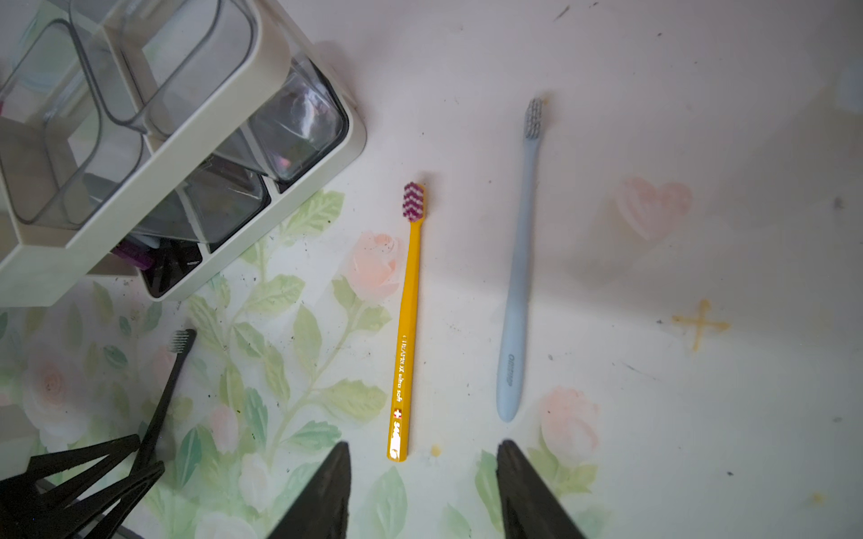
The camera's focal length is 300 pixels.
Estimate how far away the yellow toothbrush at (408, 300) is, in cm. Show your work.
Actual span ≈ 17.6 cm
Endpoints: (398, 462), (416, 183)
Apparent span = √((416 − 398)² + (462 − 183)²) = 280 px
Depth = focal length × actual span ÷ apparent span = 300 × 17.6 ÷ 280 = 18.9 cm
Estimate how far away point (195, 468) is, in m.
0.270
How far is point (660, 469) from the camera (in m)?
0.174
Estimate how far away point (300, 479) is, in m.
0.240
